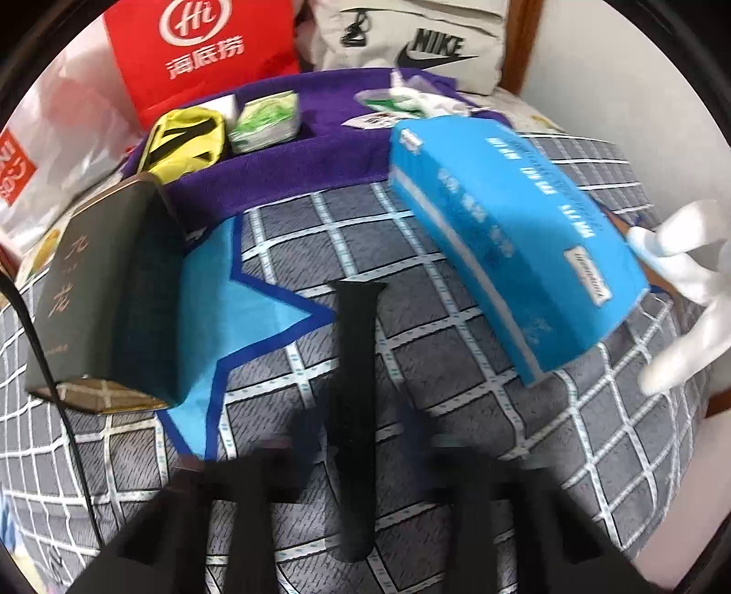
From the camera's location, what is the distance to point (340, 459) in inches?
4.21

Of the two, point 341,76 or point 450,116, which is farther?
point 341,76

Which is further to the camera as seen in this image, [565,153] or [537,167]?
[565,153]

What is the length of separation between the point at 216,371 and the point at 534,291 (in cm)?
14.6

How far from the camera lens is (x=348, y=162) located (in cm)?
16.6

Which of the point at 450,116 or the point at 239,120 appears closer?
the point at 450,116

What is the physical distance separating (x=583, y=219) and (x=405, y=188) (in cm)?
10.8

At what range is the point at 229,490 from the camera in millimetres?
61

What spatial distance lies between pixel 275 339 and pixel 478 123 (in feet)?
0.58

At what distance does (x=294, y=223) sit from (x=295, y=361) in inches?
3.44

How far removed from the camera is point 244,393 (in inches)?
4.70

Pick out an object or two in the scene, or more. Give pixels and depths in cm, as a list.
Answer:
- black strap (354, 389): 12.2 cm

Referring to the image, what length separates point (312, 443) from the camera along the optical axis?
8.2 centimetres

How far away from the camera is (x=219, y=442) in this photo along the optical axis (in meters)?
0.11

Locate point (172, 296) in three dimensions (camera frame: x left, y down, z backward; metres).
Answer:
(0.104, -0.012, -0.130)

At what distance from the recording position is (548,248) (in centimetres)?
9.3

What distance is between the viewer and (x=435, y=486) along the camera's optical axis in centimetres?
6.5

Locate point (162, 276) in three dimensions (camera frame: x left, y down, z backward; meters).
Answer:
(0.105, -0.022, -0.121)
